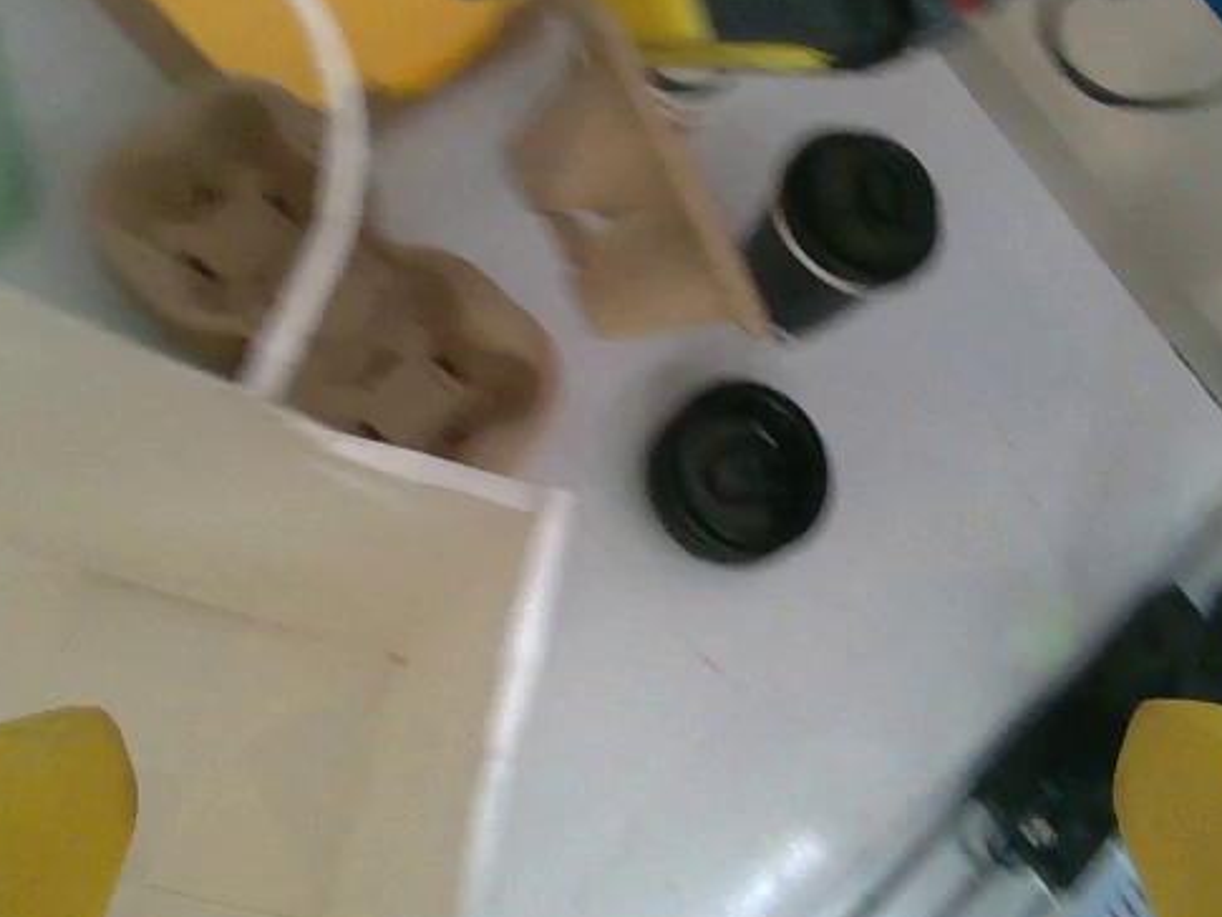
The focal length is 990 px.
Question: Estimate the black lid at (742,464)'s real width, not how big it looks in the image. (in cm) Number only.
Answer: 9.1

